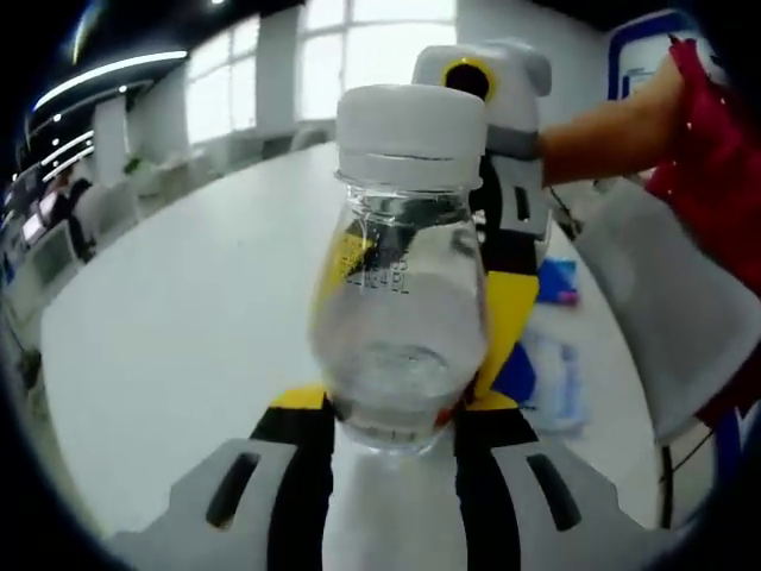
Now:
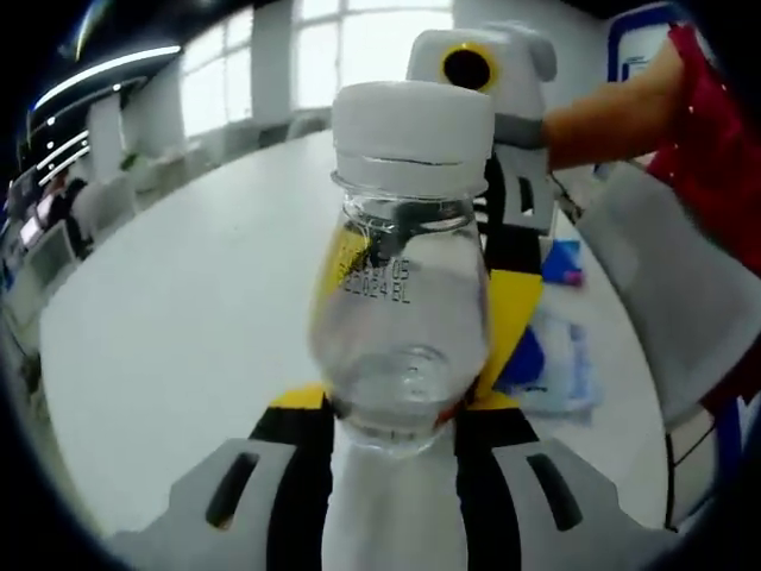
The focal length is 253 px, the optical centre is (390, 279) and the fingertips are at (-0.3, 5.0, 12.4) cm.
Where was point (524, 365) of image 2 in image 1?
[516, 385]
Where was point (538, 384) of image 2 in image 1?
[528, 404]
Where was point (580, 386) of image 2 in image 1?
[570, 406]
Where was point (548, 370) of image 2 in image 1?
[539, 390]
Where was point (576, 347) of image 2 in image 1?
[567, 368]
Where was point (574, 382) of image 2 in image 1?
[565, 402]
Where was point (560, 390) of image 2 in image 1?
[551, 409]
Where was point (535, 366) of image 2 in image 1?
[526, 387]
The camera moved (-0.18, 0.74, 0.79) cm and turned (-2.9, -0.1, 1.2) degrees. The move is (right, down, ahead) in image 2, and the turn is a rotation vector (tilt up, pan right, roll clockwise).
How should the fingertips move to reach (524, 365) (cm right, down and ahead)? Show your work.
Match in image 1: (516, 385)
Lens distortion: too large to triangulate
Depth ≈ 17.3 cm
Right of the camera ≈ 10.8 cm
Down from the camera ≈ 6.9 cm
Offset = (right, down, depth) − fingertips = (10.8, 6.9, 17.3) − (-0.3, 5.0, 12.4) = (11.1, 1.9, 4.9) cm
Between the fingers? no
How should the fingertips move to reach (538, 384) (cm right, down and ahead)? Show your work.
Match in image 1: (528, 404)
Lens distortion: large, but it mostly cancels out here
Corrected for the turn = (528, 404) rotated by (2.9, 0.1, -1.2) degrees = (528, 386)
Shift in x = 528 − 538 = -10 px
Pixels from centre = 528 − 390 = 138 px
Depth = (focal length × move right − pixels from centre × move ahead) / shift = (253 × (-0.18) − 138 × 0.79) / (-10) = (-45.54 − 109.02) / (-10) = -154.56 / (-10) = 15.5 cm
Right of the camera ≈ 11.2 cm
Down from the camera ≈ 8.0 cm
Offset = (right, down, depth) − fingertips = (11.2, 8.0, 15.5) − (-0.3, 5.0, 12.4) = (11.5, 3.0, 3.1) cm
Between the fingers? no
